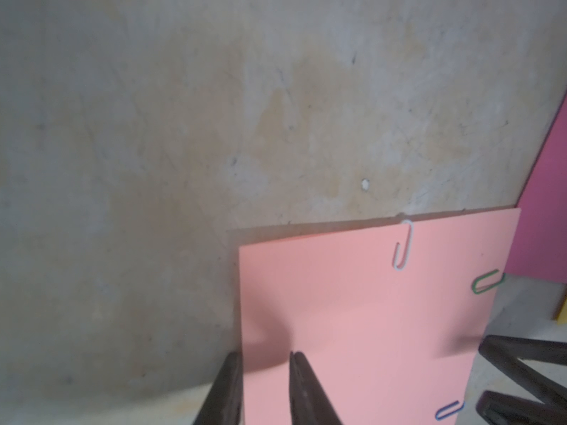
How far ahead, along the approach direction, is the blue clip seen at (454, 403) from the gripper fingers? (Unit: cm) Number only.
2.5
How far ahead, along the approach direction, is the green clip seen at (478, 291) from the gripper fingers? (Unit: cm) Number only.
3.6
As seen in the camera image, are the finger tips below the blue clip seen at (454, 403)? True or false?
False.
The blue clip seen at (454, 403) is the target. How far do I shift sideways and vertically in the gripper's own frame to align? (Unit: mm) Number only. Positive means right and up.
126, -76
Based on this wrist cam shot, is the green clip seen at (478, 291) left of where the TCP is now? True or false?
False.
